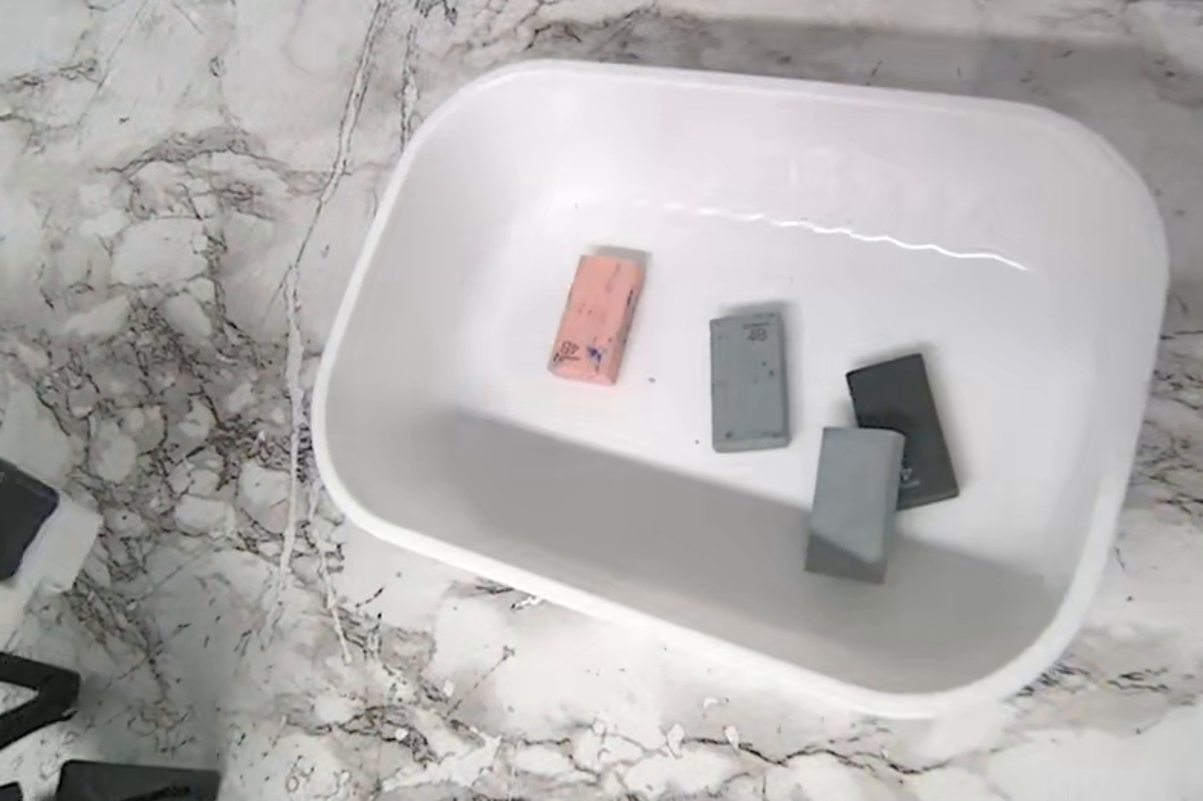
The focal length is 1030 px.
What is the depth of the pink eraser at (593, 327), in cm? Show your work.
Actual size ~ 4.6 cm
Opposite edges: (579, 379), (613, 255)
Apparent size = sqrt((613 - 579)**2 + (379 - 255)**2) = 129 px
Depth = focal length * actual size / apparent size = 1030 * 4.6 / 129 = 36.7 cm
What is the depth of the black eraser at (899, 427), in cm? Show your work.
Actual size ~ 4.5 cm
Opposite edges: (882, 363), (920, 503)
Apparent size = sqrt((920 - 882)**2 + (503 - 363)**2) = 145 px
Depth = focal length * actual size / apparent size = 1030 * 4.5 / 145 = 32.0 cm
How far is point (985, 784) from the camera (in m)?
0.30
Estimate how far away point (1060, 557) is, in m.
0.27
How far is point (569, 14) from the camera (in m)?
0.45
